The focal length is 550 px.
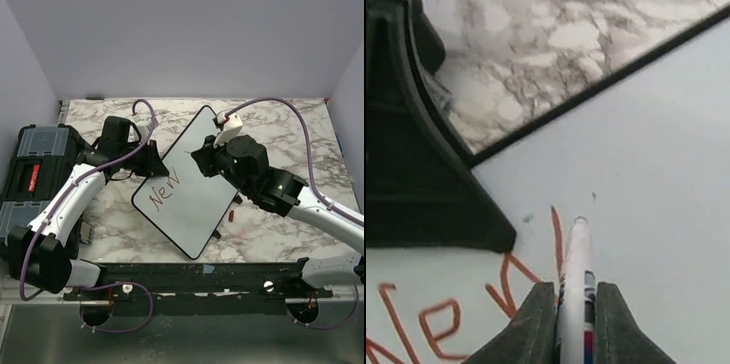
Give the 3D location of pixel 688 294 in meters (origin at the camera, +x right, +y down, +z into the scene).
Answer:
(0.077, 0.061, 0.292)

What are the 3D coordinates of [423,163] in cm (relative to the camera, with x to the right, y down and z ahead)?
(-5.3, -0.7, 24.4)

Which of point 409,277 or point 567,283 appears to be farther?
point 409,277

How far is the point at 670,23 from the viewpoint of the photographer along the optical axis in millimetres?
553

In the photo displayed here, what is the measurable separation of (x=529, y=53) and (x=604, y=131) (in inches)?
13.33

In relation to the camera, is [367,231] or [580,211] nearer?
[367,231]

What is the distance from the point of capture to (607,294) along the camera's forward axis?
0.136m

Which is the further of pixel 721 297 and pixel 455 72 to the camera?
pixel 455 72

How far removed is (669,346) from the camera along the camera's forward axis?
0.972ft

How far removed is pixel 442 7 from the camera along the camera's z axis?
0.666 m

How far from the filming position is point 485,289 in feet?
0.943

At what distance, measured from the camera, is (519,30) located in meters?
0.613

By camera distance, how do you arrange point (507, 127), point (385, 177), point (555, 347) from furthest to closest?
point (507, 127) > point (385, 177) > point (555, 347)

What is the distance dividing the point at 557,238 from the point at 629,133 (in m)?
0.065

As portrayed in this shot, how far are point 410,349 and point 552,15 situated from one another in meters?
0.421

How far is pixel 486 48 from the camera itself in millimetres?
616

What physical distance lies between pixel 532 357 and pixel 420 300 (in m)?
0.204

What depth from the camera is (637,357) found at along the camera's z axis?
0.093 meters

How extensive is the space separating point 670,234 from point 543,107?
295 mm

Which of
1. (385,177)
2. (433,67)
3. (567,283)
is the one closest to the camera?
(567,283)

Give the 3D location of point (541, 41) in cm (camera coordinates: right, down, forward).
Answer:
(-0.6, -14.7, 59.6)

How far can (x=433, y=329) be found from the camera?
28.9cm

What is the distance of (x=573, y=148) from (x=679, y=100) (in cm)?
5.8
